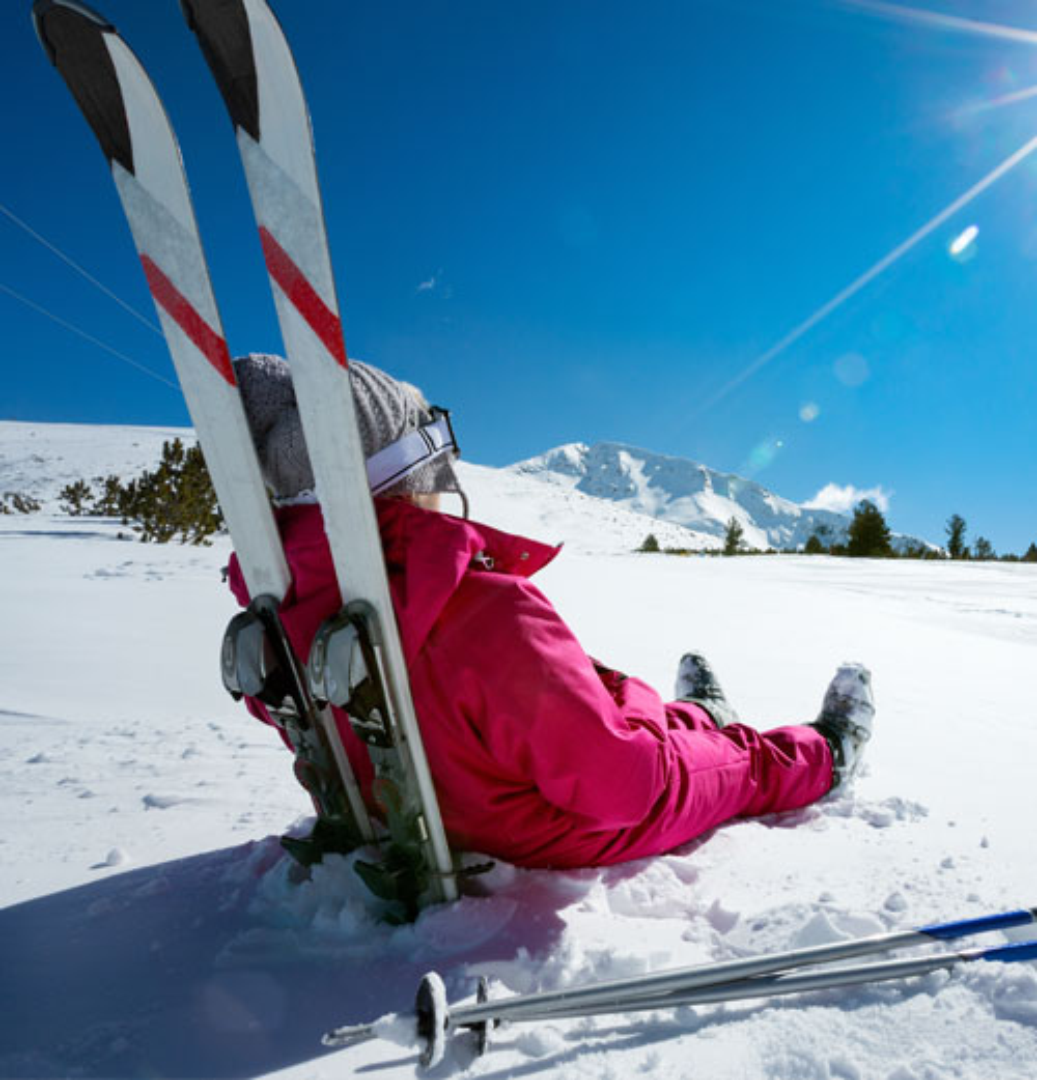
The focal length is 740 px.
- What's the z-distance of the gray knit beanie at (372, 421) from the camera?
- Approx. 0.95 metres.
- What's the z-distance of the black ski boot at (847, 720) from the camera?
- Approx. 1.41 metres.
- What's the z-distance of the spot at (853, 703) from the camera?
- Approx. 1.43 metres.
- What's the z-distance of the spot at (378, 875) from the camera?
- Approx. 0.87 metres.
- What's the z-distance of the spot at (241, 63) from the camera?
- Approx. 0.83 metres.
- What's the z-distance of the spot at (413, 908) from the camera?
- Approx. 0.88 metres.
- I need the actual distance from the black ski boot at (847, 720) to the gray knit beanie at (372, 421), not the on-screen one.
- Approx. 1.05 metres.
